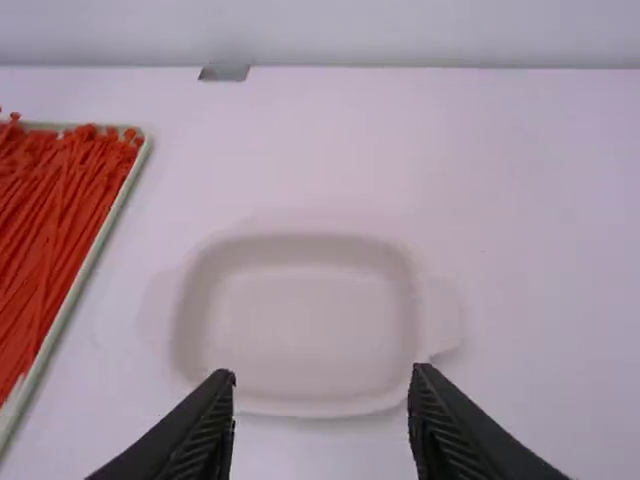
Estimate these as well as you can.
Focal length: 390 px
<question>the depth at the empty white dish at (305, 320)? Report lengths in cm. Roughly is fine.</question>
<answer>32 cm, roughly.</answer>
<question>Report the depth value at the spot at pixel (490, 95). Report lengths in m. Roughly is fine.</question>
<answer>0.45 m, roughly.</answer>
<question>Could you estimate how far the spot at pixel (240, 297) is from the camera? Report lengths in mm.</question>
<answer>That's 339 mm.</answer>
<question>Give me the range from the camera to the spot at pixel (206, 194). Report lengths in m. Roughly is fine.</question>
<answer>0.41 m, roughly.</answer>
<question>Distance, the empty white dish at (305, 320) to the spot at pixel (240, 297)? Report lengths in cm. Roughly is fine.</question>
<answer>That's roughly 6 cm.</answer>
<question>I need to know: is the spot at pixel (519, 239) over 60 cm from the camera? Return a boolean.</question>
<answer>False</answer>
